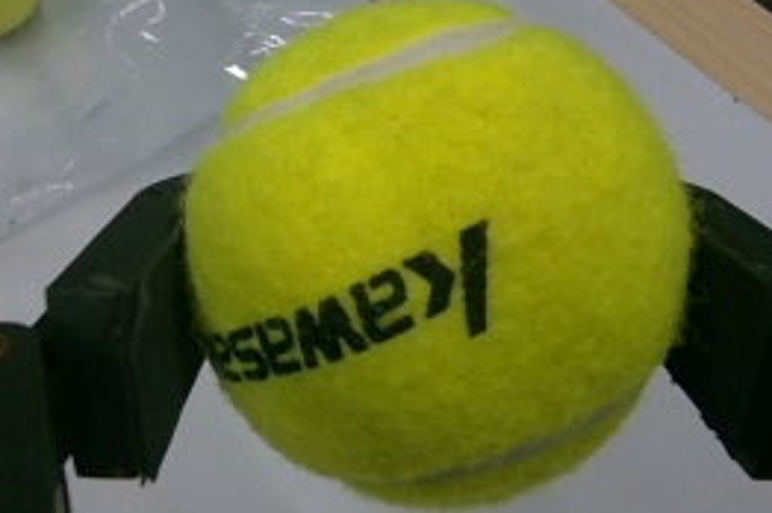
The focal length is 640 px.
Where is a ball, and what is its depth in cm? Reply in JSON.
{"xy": [437, 252], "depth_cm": 6.3}
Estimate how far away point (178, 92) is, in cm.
30.9
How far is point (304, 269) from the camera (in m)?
0.066
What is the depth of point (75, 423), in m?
0.070
